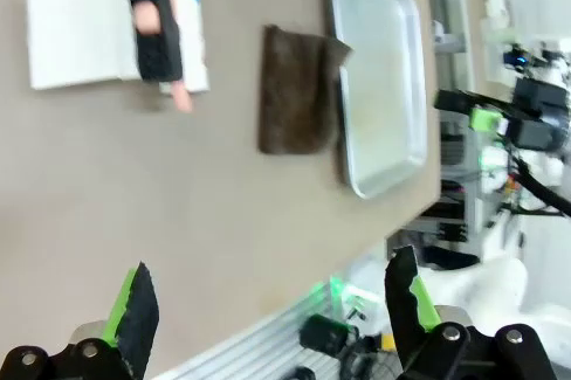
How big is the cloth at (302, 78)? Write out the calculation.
Actual span ≈ 16.1 cm
Edges: (293, 153), (308, 35)
Span in the image = √((308 - 293)² + (153 - 35)²) = 119 px
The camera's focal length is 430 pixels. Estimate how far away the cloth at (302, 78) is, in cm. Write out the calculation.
Depth = focal length · actual span / span in the image = 430 · 16.1 / 119 = 58.2 cm
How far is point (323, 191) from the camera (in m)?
0.616
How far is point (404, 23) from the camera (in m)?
0.788
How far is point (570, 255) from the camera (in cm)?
248.6
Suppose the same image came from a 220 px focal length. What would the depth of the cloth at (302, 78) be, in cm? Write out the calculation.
Depth = focal length · actual span / span in the image = 220 · 16.1 / 119 = 29.8 cm
